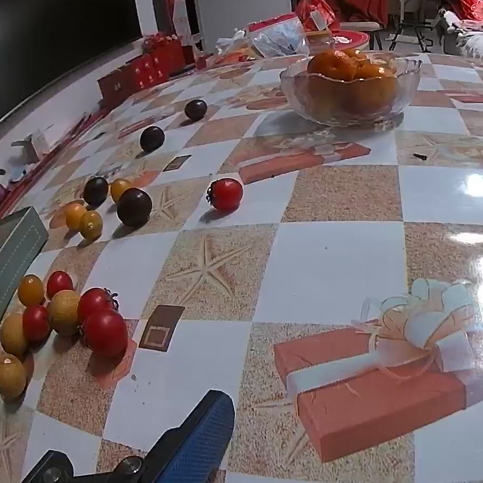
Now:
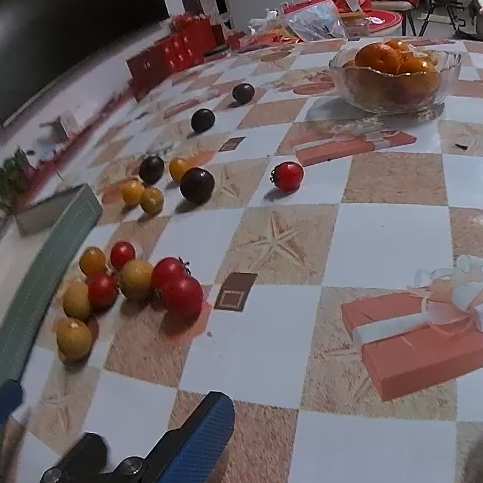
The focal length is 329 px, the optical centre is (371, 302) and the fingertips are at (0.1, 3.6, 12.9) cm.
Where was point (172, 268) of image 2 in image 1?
[97, 300]
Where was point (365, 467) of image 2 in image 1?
out of view
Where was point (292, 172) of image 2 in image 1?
[229, 190]
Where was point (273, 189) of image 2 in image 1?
[210, 210]
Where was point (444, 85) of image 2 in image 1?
[402, 92]
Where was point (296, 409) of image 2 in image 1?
[223, 470]
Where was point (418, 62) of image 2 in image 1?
[374, 68]
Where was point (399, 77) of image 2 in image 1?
[352, 84]
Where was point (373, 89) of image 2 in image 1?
[325, 98]
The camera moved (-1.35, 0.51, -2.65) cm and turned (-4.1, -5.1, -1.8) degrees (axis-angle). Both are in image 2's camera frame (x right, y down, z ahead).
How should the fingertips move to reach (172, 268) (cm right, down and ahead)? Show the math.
In image 1: (97, 300)
Lens distortion: too large to triangulate
Estimated depth ≈ 15.9 cm
Right of the camera ≈ -11.1 cm
Down from the camera ≈ -1.9 cm
From the fingertips = (right, down, depth) − fingertips = (-11.1, -1.9, 15.9) − (0.1, 3.6, 12.9) = (-11.2, -5.5, 3.0) cm
Is that point where the fingertips would close? no
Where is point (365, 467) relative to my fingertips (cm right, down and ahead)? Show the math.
In image 1: out of view, so can't triangulate
Estimated depth ≈ 11.7 cm
Right of the camera ≈ -0.2 cm
Down from the camera ≈ 6.5 cm
From the fingertips = (right, down, depth) − fingertips = (-0.2, 6.5, 11.7) − (0.1, 3.6, 12.9) = (-0.3, 2.9, -1.2) cm
Is that point where the fingertips would close? no
